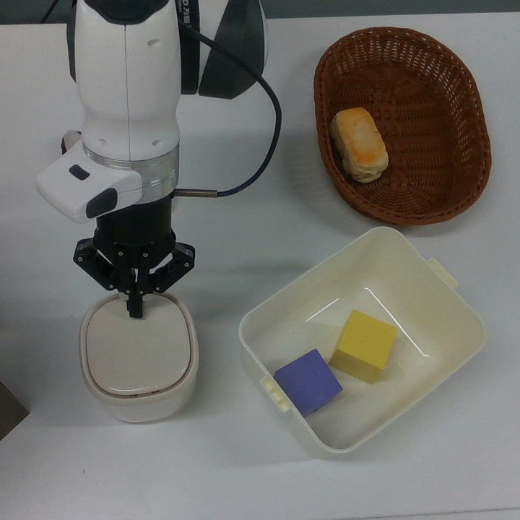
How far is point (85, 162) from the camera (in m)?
0.561
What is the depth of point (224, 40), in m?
0.568
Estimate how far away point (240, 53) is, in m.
0.573
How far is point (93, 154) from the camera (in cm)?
55.2
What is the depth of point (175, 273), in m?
0.674
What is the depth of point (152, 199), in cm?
58.0
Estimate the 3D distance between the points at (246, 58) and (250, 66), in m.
0.011
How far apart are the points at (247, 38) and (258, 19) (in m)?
0.025
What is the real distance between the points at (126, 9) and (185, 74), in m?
0.119
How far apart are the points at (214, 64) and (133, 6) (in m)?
0.119
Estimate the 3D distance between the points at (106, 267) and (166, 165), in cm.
17.8
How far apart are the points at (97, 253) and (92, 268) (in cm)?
1.6
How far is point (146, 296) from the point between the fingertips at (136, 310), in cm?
3.5
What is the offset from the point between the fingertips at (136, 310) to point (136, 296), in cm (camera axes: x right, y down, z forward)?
0.4, -1.8, -3.2
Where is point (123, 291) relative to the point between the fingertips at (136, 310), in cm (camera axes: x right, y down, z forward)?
-0.9, -2.4, -3.9
